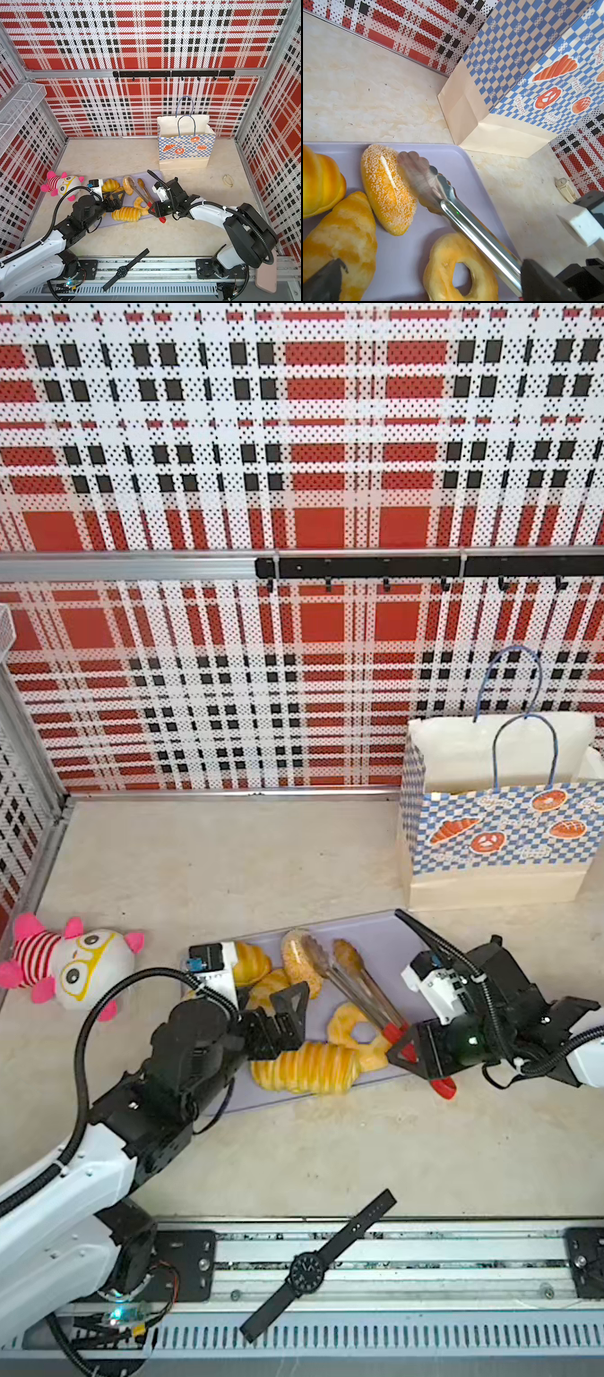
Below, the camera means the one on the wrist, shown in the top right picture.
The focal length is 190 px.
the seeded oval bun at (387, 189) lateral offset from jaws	Left by 4.5 cm.
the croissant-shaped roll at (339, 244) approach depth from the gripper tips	5.2 cm.
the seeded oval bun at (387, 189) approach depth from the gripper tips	10.8 cm.
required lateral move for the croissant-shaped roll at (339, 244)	Left.
